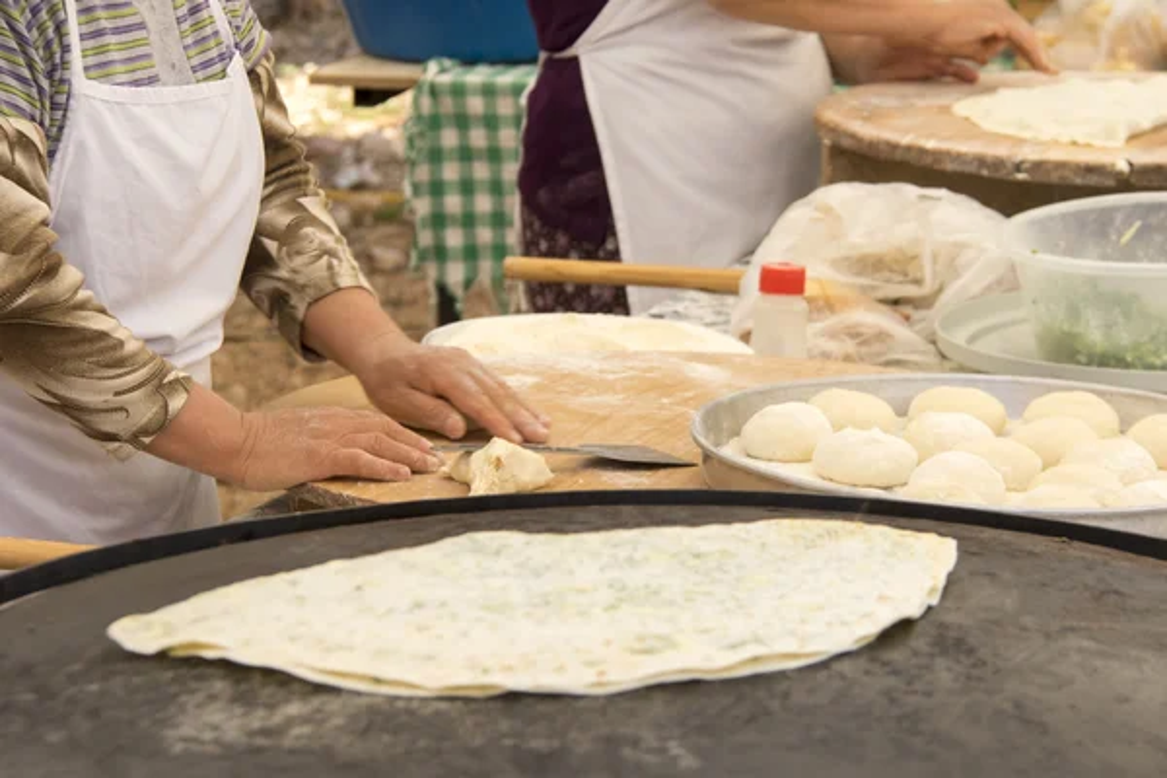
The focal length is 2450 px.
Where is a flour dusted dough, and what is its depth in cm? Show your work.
Pixel: (565, 607)
Edge pixels: (115, 636), (944, 584)
Size in pixels = √((944 - 115)² + (636 - 584)²) = 831 px
Physical size ≈ 44.7 cm
Depth = focal length · physical size / size in pixels = 2450 · 44.7 / 831 = 131.8 cm
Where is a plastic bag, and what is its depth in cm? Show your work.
Pixel: (884, 267)
Edge pixels: (742, 286), (1002, 251)
Size in pixels = √((1002 - 742)² + (286 - 251)²) = 262 px
Physical size ≈ 23.3 cm
Depth = focal length · physical size / size in pixels = 2450 · 23.3 / 262 = 217.9 cm
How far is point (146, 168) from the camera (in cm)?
176.3
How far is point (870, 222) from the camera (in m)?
2.20
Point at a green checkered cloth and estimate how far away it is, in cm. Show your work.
Pixel: (465, 172)
Edge pixels: (459, 300), (471, 67)
Size in pixels = √((471 - 459)² + (300 - 67)²) = 233 px
Physical size ≈ 32.0 cm
Depth = focal length · physical size / size in pixels = 2450 · 32.0 / 233 = 336.5 cm
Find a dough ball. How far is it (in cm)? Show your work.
Pixel: (866, 459)
Edge pixels: (815, 456), (919, 459)
Size in pixels = √((919 - 815)² + (459 - 456)²) = 104 px
Physical size ≈ 6.9 cm
Depth = focal length · physical size / size in pixels = 2450 · 6.9 / 104 = 162.5 cm
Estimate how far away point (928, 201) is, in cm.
220.6
